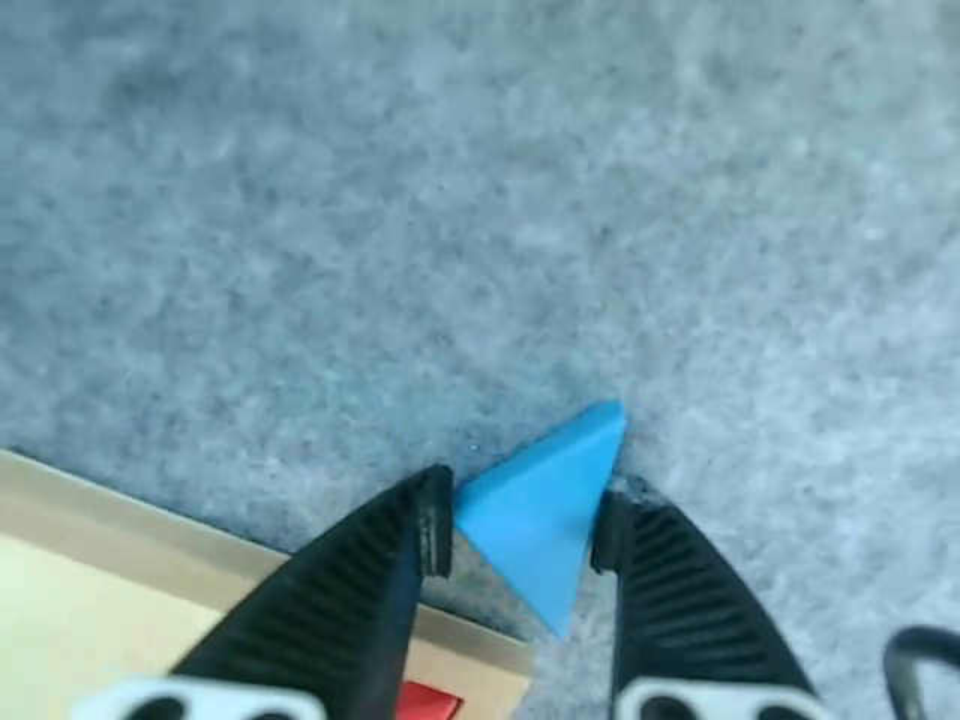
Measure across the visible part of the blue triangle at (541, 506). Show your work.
Real span ≈ 2.3 cm
Endpoints: (463, 484), (594, 521)
Span in the image = √((594 − 463)² + (521 − 484)²) = 136 px
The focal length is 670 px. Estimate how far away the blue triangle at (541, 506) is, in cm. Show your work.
Distance = focal length × real span / span in the image = 670 × 2.3 / 136 = 11.3 cm
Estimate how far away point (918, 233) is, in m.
0.100
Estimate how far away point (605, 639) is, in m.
0.133
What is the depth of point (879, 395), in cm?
11.1
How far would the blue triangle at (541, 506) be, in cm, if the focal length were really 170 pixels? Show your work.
Distance = focal length × real span / span in the image = 170 × 2.3 / 136 = 2.9 cm
